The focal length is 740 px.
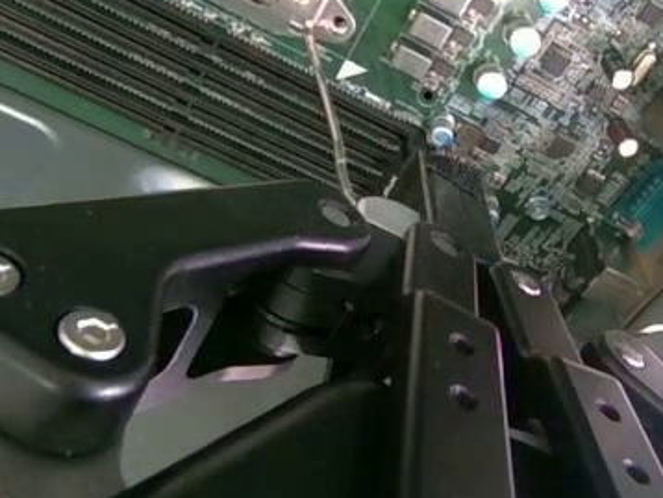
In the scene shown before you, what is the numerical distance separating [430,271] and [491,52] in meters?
0.108

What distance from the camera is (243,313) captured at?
0.113m

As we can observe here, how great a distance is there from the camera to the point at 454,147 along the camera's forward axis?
0.718 feet

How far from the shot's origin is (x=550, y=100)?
208mm

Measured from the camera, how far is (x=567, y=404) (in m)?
0.093

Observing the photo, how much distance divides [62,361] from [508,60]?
0.163m

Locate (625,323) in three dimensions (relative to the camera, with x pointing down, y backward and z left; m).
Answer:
(0.023, -0.218, -0.089)

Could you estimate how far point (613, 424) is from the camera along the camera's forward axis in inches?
3.56

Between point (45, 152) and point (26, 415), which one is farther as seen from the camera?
point (45, 152)

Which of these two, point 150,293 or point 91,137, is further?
point 91,137

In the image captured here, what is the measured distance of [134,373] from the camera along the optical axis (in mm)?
74

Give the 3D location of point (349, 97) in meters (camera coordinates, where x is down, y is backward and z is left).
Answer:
(-0.044, -0.211, -0.005)

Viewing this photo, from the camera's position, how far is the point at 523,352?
0.107 meters

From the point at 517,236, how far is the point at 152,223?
164mm

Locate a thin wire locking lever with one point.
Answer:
(334, 124)

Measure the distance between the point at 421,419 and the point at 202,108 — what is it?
157mm

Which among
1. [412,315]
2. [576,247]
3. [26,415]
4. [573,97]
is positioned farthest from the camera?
[576,247]

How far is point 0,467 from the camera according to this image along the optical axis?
0.070 m
